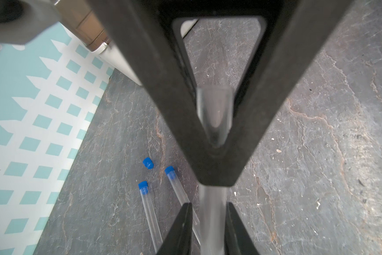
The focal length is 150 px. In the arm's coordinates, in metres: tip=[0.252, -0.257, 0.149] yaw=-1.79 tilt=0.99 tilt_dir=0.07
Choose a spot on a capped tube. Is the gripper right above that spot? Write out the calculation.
Capped tube: pixel (150, 217)
Going straight down, the gripper lands at: (246, 208)
Gap right in the picture ~ -0.172 m
Gap up in the picture ~ -0.014 m
Picture right, in the arm's axes = (cos(yaw), sin(yaw)) = (cos(-1.79), sin(-1.79)) = (-0.217, -0.976)
Picture up, in the arm's axes = (-sin(yaw), cos(yaw)) = (0.976, -0.217)
Move = gap right * picture right + gap up * picture up = -0.172 * (-0.217, -0.976) + (-0.014) * (0.976, -0.217) = (0.024, 0.171) m
Goal = tip + move = (0.252, -0.257) + (0.024, 0.171) = (0.276, -0.086) m
Distance to move = sqrt(0.024**2 + 0.171**2) = 0.173 m
Lined up (within 0.02 m)? 0.173 >= 0.02, so no
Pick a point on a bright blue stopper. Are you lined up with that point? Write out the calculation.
Bright blue stopper: pixel (143, 185)
Going straight down, the gripper lands at: (246, 208)
Gap right in the picture ~ -0.191 m
Gap up in the picture ~ 0.037 m
Picture right, in the arm's axes = (cos(yaw), sin(yaw)) = (cos(-1.79), sin(-1.79)) = (-0.217, -0.976)
Picture up, in the arm's axes = (-sin(yaw), cos(yaw)) = (0.976, -0.217)
Move = gap right * picture right + gap up * picture up = -0.191 * (-0.217, -0.976) + 0.037 * (0.976, -0.217) = (0.078, 0.178) m
Goal = tip + move = (0.252, -0.257) + (0.078, 0.178) = (0.330, -0.079) m
Distance to move = sqrt(0.078**2 + 0.178**2) = 0.194 m
Lined up (within 0.02 m)? 0.194 >= 0.02, so no
